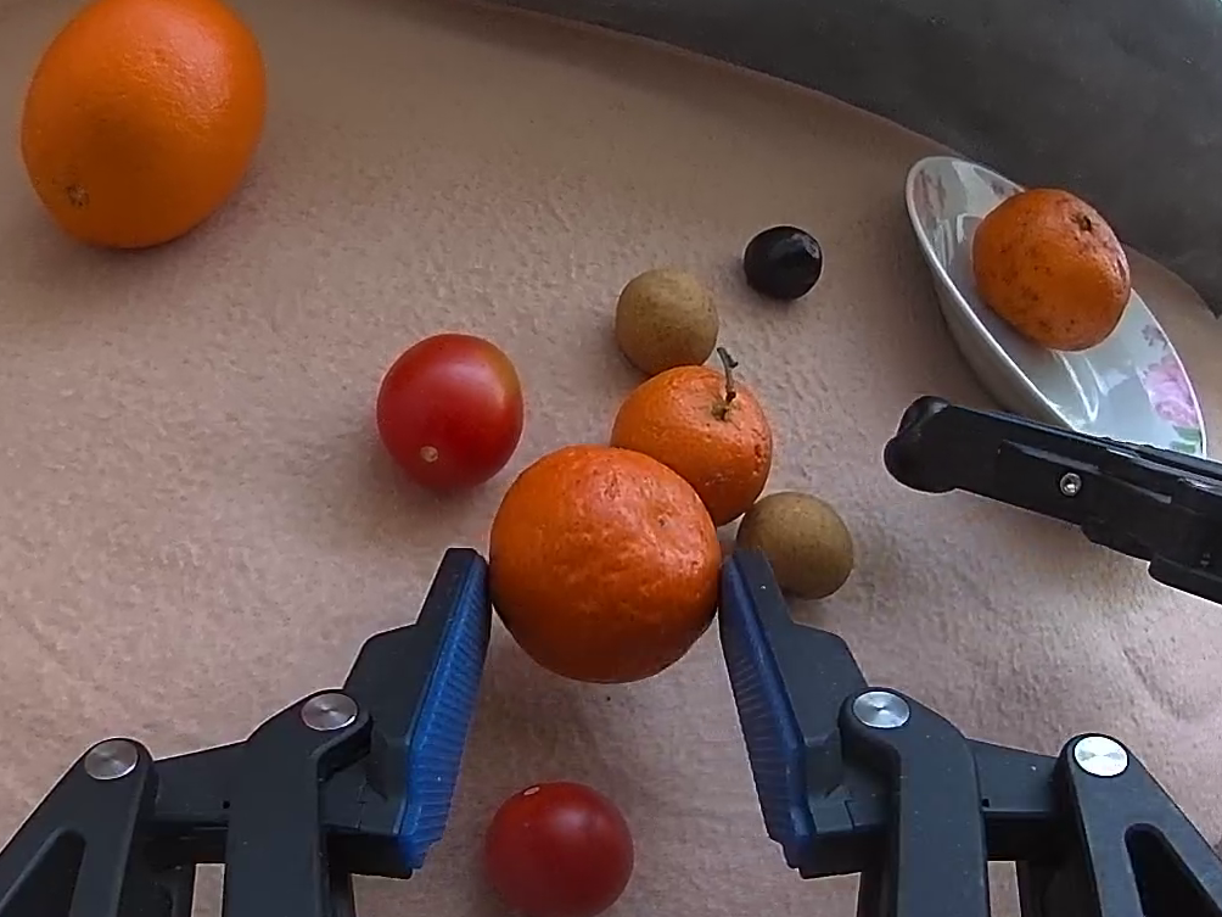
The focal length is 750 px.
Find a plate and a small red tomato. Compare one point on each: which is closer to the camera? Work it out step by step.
Plate: pixel (1130, 387), depth ≈ 28.3 cm
Small red tomato: pixel (453, 398), depth ≈ 14.4 cm
Depths: 14.4 < 28.3
Closer to the camera: small red tomato
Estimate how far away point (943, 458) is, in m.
0.16
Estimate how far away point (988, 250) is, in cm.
27.0
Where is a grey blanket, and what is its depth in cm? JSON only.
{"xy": [987, 9], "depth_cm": 27.4}
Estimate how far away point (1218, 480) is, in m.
0.11
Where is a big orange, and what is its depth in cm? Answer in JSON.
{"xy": [149, 91], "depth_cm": 13.2}
